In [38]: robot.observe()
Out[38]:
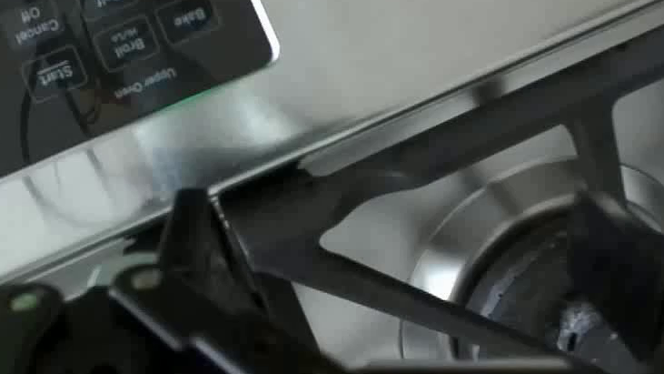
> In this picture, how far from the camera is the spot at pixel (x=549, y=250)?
~0.306 meters
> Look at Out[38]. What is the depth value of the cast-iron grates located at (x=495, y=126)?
~0.235 meters
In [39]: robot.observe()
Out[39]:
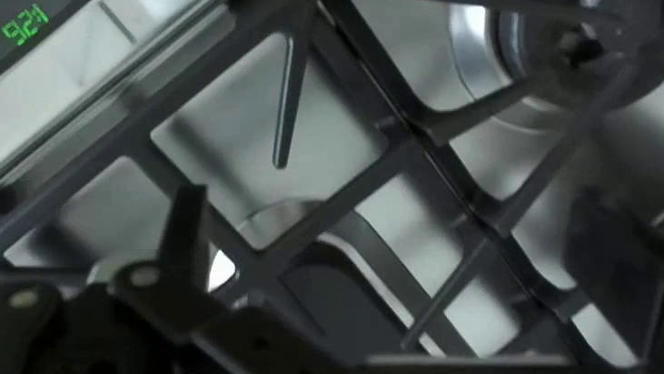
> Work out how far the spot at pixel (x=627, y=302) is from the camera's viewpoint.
~0.144 meters
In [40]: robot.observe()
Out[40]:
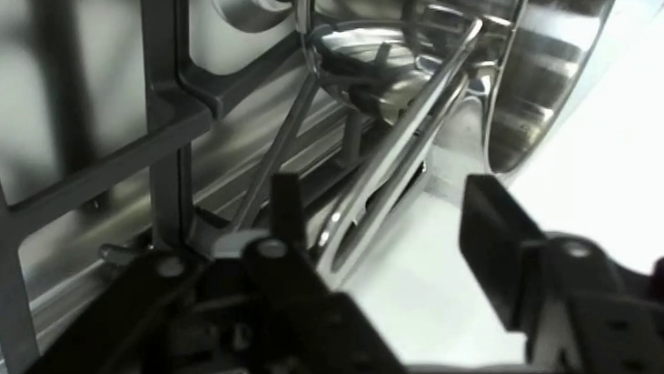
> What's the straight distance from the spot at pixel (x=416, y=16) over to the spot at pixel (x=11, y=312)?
~0.187 meters
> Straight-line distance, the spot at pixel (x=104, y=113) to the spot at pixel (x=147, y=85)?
~0.058 meters
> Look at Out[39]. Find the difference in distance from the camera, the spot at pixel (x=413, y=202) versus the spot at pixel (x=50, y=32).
~0.104 meters
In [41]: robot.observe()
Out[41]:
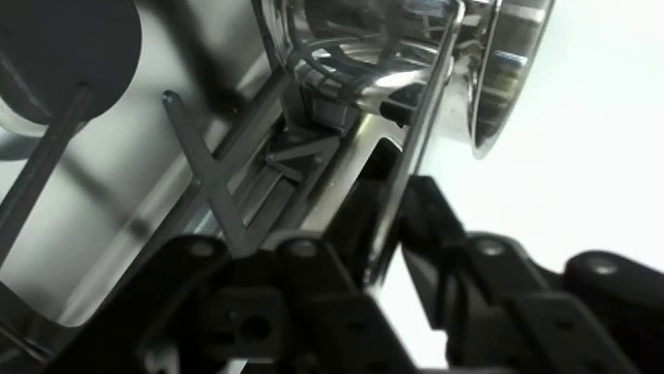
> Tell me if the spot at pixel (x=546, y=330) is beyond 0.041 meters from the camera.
yes
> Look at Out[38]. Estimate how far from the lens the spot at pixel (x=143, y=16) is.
~0.218 meters
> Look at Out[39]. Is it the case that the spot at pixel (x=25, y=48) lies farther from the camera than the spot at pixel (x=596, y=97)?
no
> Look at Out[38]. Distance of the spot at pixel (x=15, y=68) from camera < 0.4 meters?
yes
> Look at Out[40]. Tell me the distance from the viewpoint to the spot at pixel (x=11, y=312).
~0.231 meters
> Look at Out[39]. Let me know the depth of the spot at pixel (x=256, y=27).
~0.291 meters
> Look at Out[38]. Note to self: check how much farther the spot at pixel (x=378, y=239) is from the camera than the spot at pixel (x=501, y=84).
~0.056 meters
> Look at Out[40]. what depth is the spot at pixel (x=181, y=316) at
~0.110 meters
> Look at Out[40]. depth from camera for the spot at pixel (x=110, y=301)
~0.106 meters
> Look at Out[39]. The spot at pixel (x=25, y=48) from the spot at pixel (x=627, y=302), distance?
~0.259 meters
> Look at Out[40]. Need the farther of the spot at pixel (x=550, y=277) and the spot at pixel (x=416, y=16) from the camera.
the spot at pixel (x=416, y=16)
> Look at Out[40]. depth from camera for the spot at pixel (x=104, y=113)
~0.329 meters
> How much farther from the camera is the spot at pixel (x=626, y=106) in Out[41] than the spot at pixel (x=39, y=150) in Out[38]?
0.355 meters
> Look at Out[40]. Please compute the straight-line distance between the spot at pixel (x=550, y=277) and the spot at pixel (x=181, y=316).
~0.064 meters
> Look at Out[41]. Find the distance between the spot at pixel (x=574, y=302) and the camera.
~0.108 meters
